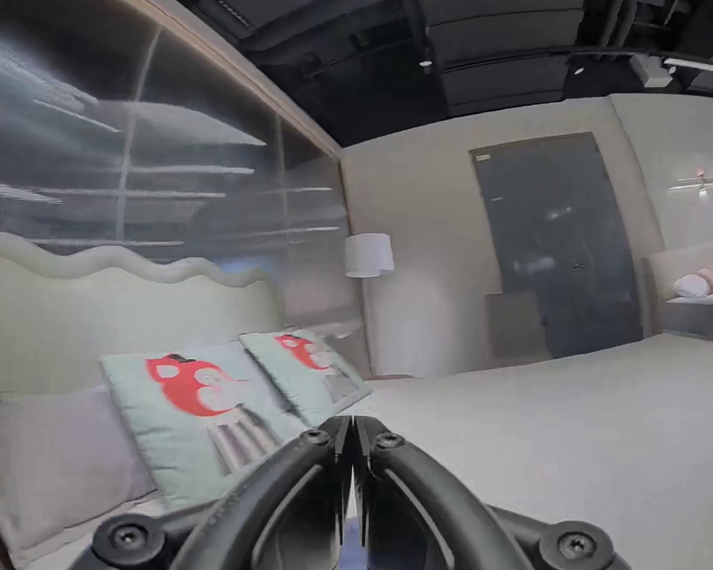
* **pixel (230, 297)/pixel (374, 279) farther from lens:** Pixel (374, 279)
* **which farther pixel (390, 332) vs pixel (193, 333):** Pixel (390, 332)
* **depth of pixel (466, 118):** 282 centimeters
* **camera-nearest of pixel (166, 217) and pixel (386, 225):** Pixel (166, 217)
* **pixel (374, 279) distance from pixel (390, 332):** 55 centimeters
